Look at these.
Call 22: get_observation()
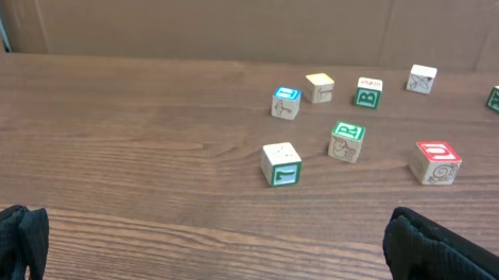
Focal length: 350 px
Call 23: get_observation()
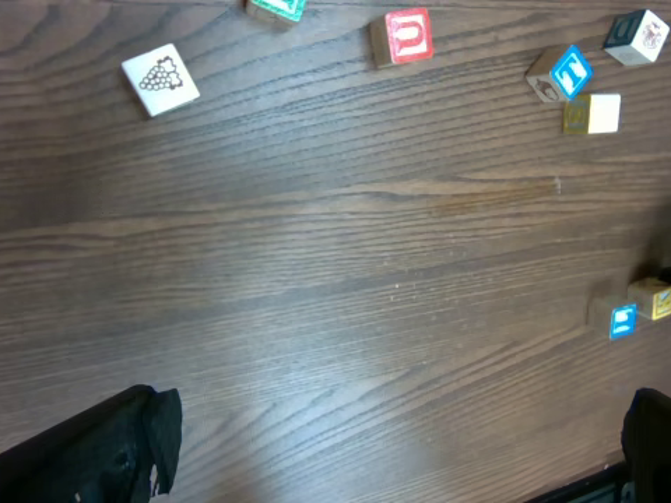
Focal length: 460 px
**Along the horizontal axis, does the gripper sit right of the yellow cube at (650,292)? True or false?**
False.

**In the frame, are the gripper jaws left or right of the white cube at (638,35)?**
Left.

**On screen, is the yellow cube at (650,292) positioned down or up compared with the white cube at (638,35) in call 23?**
Down.

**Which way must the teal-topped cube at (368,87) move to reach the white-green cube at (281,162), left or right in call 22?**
Left.

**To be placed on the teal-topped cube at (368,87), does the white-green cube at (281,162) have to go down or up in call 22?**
Up.

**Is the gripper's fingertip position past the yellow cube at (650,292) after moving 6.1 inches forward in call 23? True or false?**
False.

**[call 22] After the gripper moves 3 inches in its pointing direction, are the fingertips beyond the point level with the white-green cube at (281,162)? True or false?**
False.

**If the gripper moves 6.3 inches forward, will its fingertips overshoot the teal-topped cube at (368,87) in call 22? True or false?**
False.

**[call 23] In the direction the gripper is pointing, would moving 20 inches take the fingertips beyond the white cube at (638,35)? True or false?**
True.

